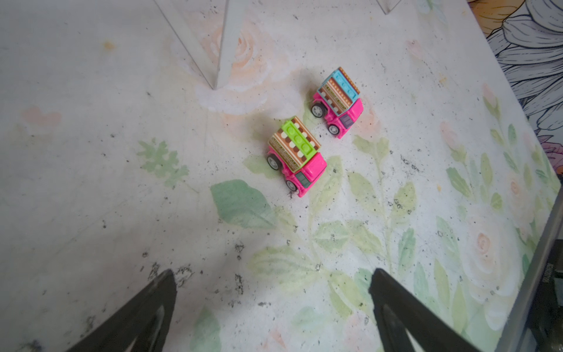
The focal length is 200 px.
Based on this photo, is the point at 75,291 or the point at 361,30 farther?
the point at 361,30

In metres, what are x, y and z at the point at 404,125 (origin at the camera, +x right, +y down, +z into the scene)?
(0.158, -0.050, 0.243)

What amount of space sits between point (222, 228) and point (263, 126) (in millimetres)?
82

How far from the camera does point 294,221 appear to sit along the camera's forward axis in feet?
0.522

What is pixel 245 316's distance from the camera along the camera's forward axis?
131mm

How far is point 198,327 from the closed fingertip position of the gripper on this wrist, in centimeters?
6.5

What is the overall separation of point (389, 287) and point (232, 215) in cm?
9.9

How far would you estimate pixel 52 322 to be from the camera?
0.098 meters

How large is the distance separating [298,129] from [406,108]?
7.69 inches

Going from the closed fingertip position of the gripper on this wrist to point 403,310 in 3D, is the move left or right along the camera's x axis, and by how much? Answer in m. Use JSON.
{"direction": "right", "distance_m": 0.049}

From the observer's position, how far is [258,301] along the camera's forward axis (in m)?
0.136

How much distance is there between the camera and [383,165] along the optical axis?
0.214 meters

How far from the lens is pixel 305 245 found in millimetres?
158

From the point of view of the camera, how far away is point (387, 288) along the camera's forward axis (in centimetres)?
8.5

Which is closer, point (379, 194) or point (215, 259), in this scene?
point (215, 259)

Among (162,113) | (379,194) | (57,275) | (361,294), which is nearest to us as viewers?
(57,275)

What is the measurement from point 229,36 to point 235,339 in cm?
17.1

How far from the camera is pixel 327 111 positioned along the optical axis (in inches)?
7.22

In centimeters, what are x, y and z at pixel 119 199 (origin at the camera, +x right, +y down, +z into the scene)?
(-9.3, 1.7, 11.9)

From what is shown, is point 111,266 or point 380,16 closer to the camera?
point 111,266

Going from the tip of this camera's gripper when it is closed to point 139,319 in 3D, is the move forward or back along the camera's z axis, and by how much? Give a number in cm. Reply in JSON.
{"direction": "back", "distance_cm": 2.5}

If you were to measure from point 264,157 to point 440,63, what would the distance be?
0.345 metres

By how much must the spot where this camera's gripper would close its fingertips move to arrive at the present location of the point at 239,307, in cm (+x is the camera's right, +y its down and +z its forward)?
(-2.3, 3.4, 3.6)

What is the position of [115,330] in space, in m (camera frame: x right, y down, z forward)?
(-0.049, 0.047, 0.061)

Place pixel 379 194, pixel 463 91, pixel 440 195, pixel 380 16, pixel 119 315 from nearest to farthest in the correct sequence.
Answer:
pixel 119 315
pixel 379 194
pixel 440 195
pixel 380 16
pixel 463 91

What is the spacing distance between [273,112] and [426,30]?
0.329m

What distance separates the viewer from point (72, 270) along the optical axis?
0.342ft
